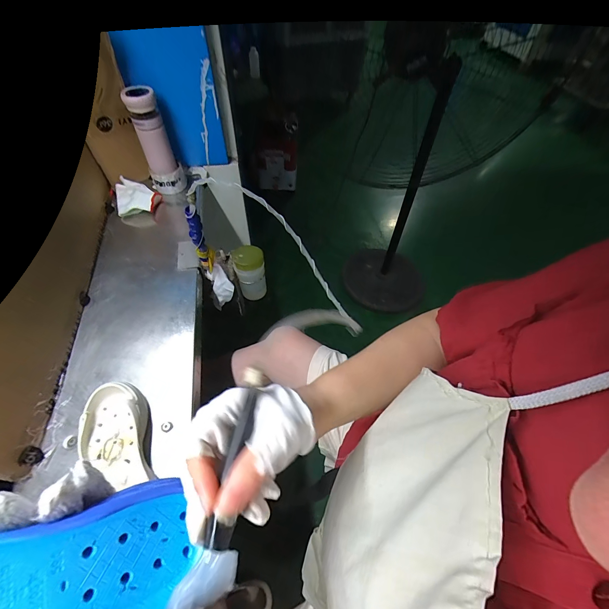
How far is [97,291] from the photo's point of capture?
0.636 meters

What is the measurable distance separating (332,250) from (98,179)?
1087mm

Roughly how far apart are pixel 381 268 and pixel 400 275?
0.363ft

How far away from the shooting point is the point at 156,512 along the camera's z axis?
21.3 cm

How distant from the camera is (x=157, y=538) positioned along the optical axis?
0.689 ft

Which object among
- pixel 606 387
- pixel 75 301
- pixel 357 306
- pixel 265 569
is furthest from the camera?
pixel 357 306

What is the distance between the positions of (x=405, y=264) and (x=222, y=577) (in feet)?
5.534

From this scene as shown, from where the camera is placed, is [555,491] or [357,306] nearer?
[555,491]

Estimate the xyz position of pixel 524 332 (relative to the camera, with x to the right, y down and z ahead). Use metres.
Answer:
(0.143, 0.018, 0.200)

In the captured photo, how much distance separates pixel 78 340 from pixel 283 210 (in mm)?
2047

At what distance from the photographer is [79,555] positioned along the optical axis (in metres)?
0.184

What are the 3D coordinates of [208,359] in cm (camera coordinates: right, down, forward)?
(-26.0, 14.9, 83.3)

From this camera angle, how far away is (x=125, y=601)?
18.7cm

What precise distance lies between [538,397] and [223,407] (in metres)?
0.198

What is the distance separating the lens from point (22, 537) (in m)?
0.173

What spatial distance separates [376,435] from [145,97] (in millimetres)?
825

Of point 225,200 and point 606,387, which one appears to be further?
point 225,200

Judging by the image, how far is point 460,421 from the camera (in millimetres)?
198

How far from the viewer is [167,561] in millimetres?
209

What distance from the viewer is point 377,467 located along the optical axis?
23.8cm

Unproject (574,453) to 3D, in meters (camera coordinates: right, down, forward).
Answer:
(0.143, 0.079, 0.162)

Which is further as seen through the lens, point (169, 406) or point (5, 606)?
point (169, 406)

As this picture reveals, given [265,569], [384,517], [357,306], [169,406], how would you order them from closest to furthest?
[384,517], [169,406], [265,569], [357,306]
